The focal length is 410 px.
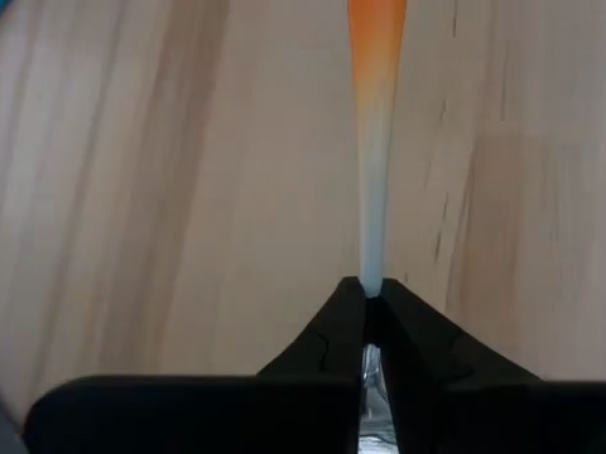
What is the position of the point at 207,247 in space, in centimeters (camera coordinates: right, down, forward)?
(-3.8, 0.9, 17.0)

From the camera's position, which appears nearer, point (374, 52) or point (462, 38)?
point (374, 52)

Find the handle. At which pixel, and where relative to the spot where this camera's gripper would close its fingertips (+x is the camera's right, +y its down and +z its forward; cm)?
[370,257], offset (-0.3, -1.2, -0.7)

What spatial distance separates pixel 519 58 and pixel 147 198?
16.2 cm

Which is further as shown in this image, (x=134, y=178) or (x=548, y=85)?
(x=134, y=178)

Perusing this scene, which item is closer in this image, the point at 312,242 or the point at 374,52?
the point at 374,52

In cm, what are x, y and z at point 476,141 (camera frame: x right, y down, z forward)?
(6.8, -3.3, 15.5)

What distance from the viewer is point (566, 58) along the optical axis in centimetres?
15.2

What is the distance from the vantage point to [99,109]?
186mm

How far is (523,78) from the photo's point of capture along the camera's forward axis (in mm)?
154

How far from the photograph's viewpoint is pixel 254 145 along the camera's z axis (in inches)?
6.74

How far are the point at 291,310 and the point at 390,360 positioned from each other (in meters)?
0.077

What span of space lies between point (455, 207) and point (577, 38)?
8.4 cm

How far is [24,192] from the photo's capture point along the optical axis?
18.8cm

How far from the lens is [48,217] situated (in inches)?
7.26

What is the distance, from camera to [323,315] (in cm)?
8.1

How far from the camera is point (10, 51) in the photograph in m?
0.198

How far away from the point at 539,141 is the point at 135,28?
178 millimetres
